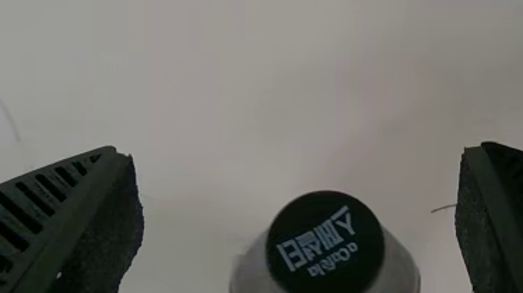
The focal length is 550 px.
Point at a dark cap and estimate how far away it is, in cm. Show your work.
Location: (325, 249)
Edges: (266, 248), (383, 248)
Size in the image = 383 - 266 = 117 px
Actual size ~ 3.8 cm
Depth = focal length * actual size / size in the image = 550 * 3.8 / 117 = 17.9 cm
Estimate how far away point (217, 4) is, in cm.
43.9
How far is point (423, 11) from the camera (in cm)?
44.0
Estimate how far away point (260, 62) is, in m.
0.412
